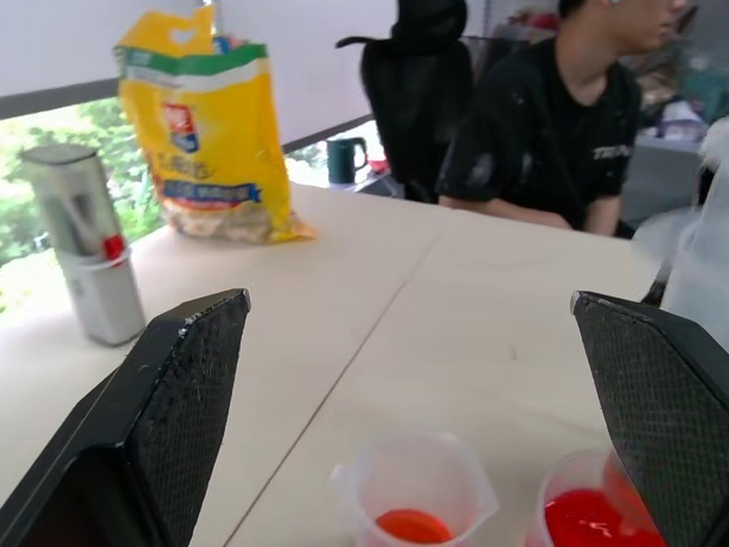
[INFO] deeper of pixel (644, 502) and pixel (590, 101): pixel (590, 101)
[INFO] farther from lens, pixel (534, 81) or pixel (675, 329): pixel (534, 81)
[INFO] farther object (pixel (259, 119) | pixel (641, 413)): pixel (259, 119)
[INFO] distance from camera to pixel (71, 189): 0.40 metres
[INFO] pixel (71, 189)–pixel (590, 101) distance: 0.89 metres
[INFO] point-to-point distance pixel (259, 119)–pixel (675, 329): 0.56 metres
